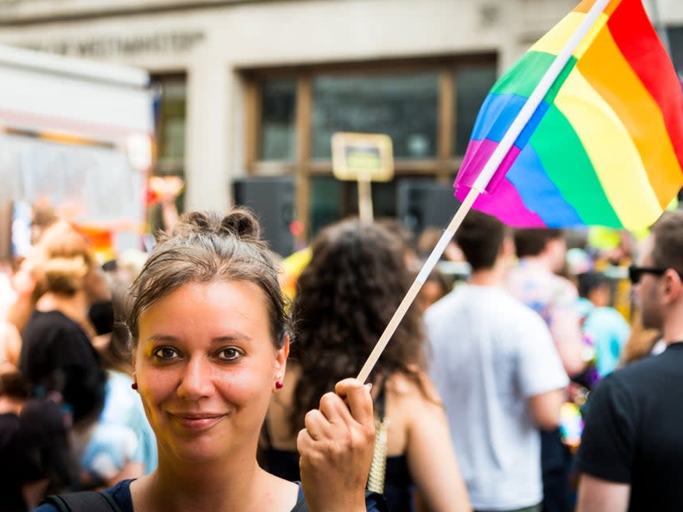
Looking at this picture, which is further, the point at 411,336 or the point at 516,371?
the point at 516,371

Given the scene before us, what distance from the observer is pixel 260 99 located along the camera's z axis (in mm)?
19368

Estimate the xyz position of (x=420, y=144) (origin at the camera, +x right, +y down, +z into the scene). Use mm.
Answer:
(1230, -1732, 17793)

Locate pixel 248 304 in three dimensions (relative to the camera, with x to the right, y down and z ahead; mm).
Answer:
(-148, 77, 1843)

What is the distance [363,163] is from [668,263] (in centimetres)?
1104

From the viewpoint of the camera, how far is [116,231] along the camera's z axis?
36.6 ft

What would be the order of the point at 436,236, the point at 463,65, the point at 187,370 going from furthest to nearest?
the point at 463,65
the point at 436,236
the point at 187,370

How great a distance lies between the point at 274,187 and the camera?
9820 mm

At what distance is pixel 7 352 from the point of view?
516 centimetres

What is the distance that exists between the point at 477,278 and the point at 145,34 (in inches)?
626

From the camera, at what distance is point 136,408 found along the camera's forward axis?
4.42m

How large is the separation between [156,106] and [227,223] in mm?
10193

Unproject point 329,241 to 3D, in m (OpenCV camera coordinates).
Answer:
(-0.04, -0.04, 3.64)

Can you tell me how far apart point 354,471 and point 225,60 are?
1770 centimetres

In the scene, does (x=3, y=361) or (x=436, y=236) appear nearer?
(x=3, y=361)

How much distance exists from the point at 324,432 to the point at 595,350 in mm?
5134

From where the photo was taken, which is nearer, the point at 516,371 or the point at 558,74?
the point at 558,74

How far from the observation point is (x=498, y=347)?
14.9 ft

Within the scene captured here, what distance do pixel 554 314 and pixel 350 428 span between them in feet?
13.2

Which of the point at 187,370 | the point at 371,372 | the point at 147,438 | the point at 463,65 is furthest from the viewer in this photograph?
the point at 463,65

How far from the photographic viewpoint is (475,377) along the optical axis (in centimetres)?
453

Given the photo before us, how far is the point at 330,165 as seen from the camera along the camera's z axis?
18.5 m

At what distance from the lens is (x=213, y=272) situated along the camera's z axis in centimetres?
184
